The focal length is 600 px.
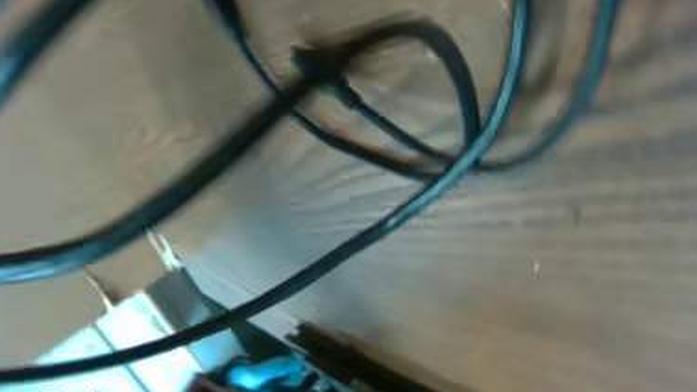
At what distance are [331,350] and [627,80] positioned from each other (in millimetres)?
386

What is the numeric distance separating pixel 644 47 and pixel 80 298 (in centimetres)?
83.8

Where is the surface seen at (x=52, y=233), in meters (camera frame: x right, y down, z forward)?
(-0.399, 0.051, 0.801)

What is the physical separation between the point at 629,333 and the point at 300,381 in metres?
0.332

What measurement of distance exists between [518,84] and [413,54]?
0.132 ft

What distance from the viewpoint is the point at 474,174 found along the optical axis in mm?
209

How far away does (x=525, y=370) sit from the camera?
0.265m

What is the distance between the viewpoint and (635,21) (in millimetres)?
132

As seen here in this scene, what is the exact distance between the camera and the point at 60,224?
0.806 m

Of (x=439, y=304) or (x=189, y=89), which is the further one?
(x=189, y=89)

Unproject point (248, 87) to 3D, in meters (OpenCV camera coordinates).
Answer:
(-0.051, -0.055, 0.309)

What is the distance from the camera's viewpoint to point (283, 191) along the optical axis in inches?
14.13

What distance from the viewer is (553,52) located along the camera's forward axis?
153 millimetres

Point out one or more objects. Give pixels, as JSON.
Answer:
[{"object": "cables", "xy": [311, 84]}]

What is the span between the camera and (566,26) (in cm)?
14.5

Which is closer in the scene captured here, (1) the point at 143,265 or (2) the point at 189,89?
(2) the point at 189,89

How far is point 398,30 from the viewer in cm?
19.3

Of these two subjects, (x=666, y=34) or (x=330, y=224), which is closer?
(x=666, y=34)
